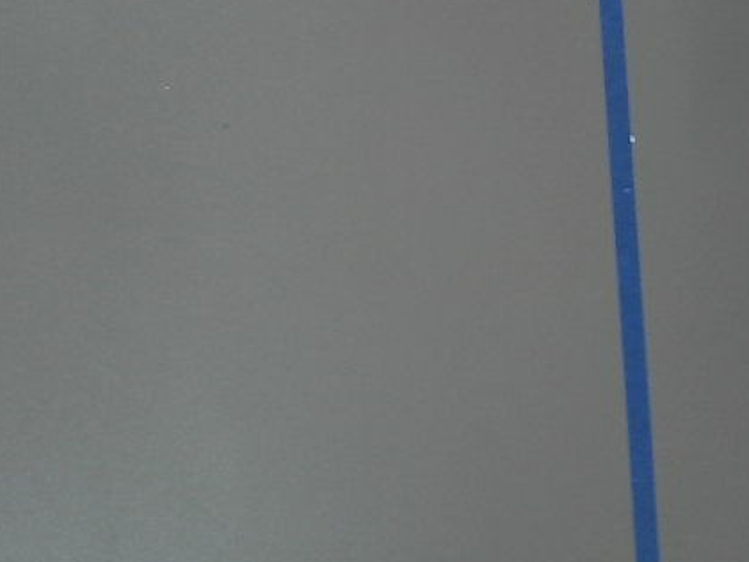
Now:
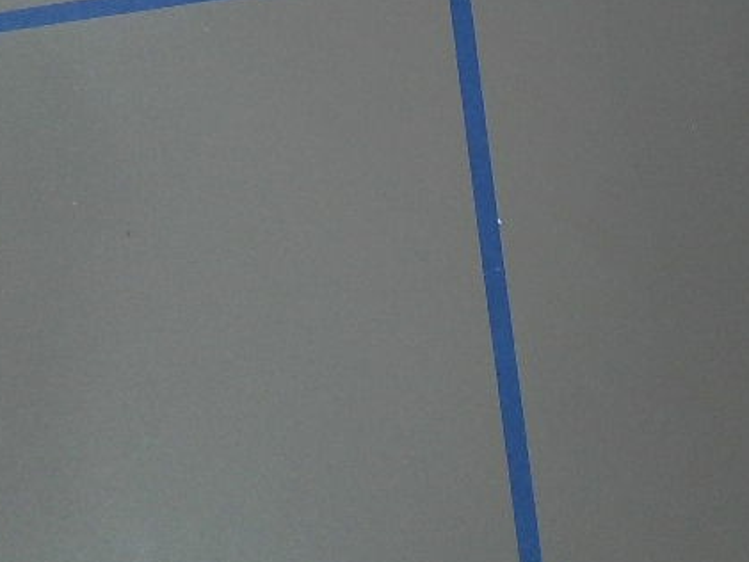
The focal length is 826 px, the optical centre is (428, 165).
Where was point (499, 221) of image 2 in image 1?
[629, 139]
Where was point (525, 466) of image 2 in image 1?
[640, 398]
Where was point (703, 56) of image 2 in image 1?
out of view
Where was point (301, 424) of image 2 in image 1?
[402, 342]
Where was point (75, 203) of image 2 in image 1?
[165, 90]
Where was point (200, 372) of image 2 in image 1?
[294, 281]
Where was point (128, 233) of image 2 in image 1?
[223, 127]
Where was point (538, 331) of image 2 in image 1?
[663, 258]
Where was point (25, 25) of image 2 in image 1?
out of view
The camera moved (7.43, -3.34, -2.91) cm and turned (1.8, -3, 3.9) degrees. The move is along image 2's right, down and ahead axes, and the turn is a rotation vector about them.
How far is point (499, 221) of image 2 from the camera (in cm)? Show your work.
In image 1: (629, 139)
Lens distortion: small
Without the rotation = (629, 139) rotated by (-1.8, 3, -3.9) degrees = (674, 149)
Shift in x = 674 - 499 = 175 px
Pixels from centre = 674 - 428 = 246 px
Depth = (focal length · move right - pixels from centre · move ahead) / shift = (826 · 7.43 - 246 · (-2.91)) / 175 = (6137.18 - (-715.86)) / 175 = 6853.04 / 175 = 39.2 cm
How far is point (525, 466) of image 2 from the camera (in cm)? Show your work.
In image 1: (640, 398)
Lens distortion: small
Without the rotation = (640, 398) rotated by (-1.8, 3, -3.9) degrees = (706, 413)
Shift in x = 706 - 525 = 181 px
Pixels from centre = 706 - 428 = 278 px
Depth = (focal length · move right - pixels from centre · move ahead) / shift = (826 · 7.43 - 278 · (-2.91)) / 181 = (6137.18 - (-808.98)) / 181 = 6946.16 / 181 = 38.4 cm
